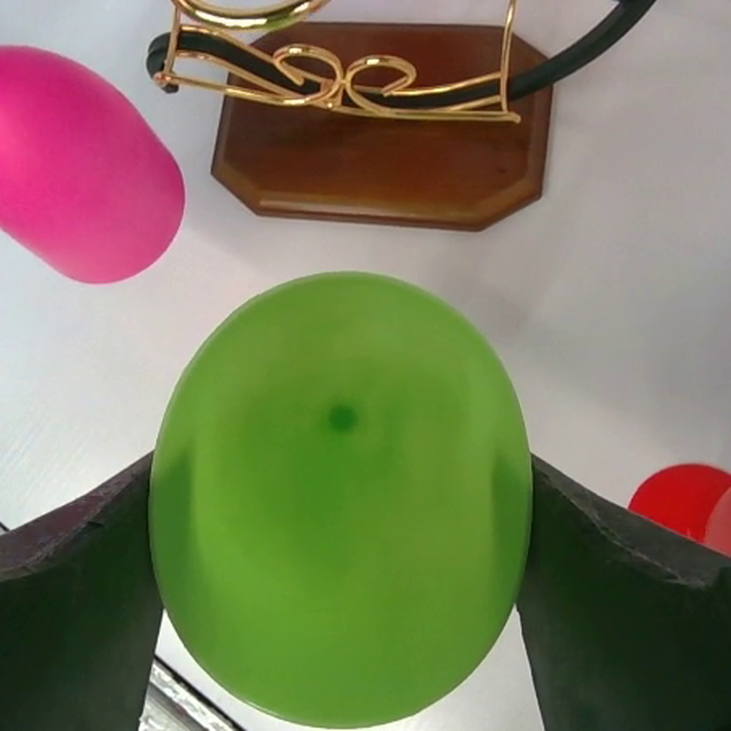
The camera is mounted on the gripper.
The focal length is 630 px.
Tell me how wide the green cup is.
Maybe 2.8 inches.
